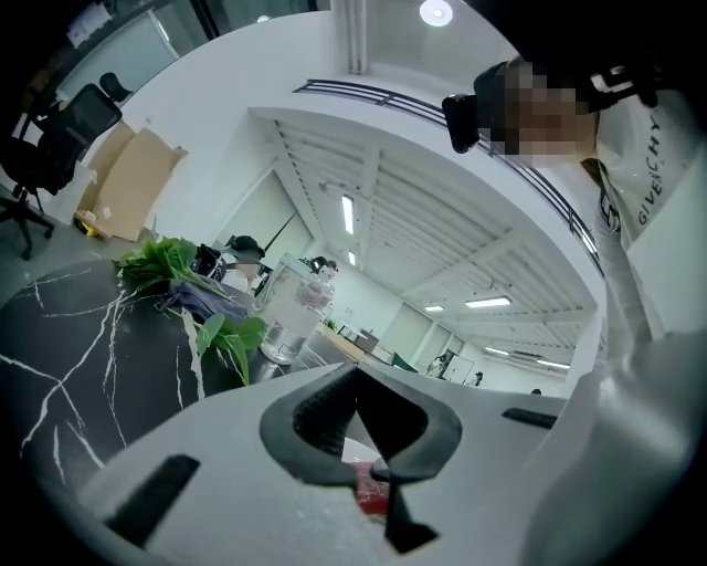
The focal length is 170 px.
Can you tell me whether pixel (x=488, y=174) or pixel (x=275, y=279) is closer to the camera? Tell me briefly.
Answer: Between pixel (x=275, y=279) and pixel (x=488, y=174), the nearer to the camera turns out to be pixel (x=275, y=279).
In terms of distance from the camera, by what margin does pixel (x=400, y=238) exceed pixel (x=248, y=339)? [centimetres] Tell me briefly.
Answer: Seen from the camera, pixel (x=400, y=238) lies further off than pixel (x=248, y=339) by about 302 cm.
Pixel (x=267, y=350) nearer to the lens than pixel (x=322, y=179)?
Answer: Yes.
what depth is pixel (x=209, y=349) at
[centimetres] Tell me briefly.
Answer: Measured from the camera, pixel (x=209, y=349) is 18 cm away.
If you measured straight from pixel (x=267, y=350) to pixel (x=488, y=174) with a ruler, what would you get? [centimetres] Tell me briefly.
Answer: Measured point to point, pixel (x=267, y=350) and pixel (x=488, y=174) are 194 cm apart.
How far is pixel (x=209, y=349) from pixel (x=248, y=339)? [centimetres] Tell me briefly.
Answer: The direct distance between pixel (x=209, y=349) and pixel (x=248, y=339) works out to 6 cm.
